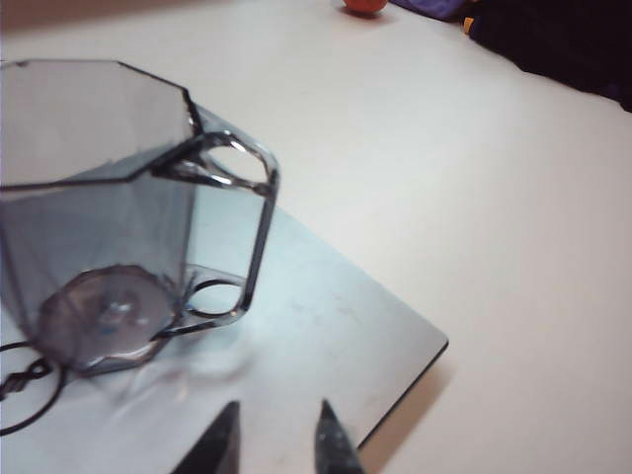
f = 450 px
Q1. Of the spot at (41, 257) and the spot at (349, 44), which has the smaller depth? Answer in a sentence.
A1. Weighing the spot at (41, 257) against the spot at (349, 44) for camera distance, the nearer is the spot at (41, 257).

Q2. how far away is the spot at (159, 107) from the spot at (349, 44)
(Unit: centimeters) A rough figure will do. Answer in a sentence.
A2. The distance separating the spot at (349, 44) and the spot at (159, 107) is roughly 46 centimetres.

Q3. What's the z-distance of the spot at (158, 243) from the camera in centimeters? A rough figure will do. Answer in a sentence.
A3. The z-distance from the camera to the spot at (158, 243) is 15 centimetres.

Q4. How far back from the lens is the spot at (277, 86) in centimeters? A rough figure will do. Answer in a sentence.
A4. Looking through the camera, the spot at (277, 86) is about 45 centimetres away.

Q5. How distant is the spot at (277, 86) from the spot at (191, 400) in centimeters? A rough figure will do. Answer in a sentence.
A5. A straight line from the spot at (191, 400) to the spot at (277, 86) would be 35 centimetres long.

